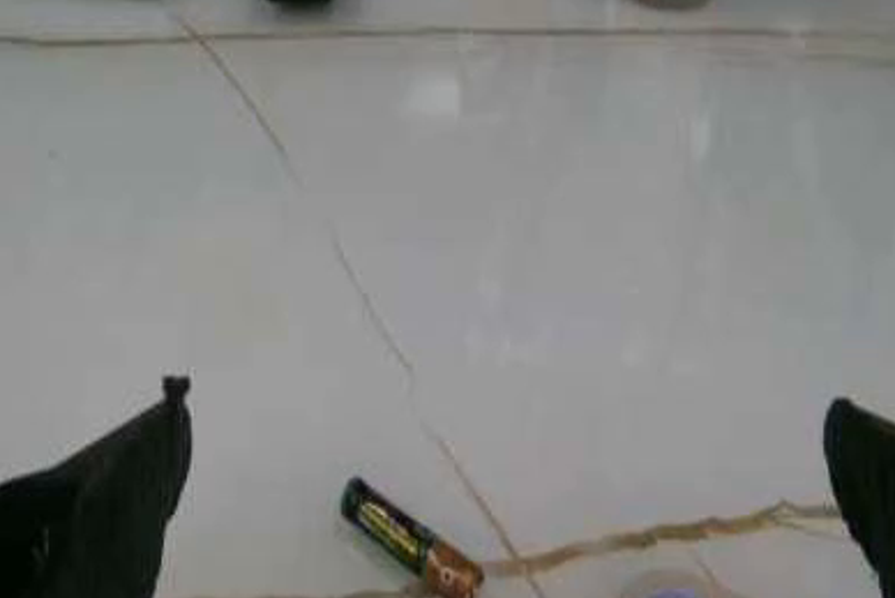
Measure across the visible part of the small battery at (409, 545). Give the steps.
Real size ~ 4.4 cm
Edge pixels: (341, 495), (477, 595)
Size in the image = sqrt((477 - 341)**2 + (595 - 495)**2) = 169 px
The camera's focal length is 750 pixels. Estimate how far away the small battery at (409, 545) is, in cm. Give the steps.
Distance = focal length * real size / size in the image = 750 * 4.4 / 169 = 19.5 cm
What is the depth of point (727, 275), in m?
0.278
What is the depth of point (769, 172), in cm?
31.8
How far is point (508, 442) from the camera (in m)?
0.233
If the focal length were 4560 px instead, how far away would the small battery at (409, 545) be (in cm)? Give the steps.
Distance = focal length * real size / size in the image = 4560 * 4.4 / 169 = 118.7 cm
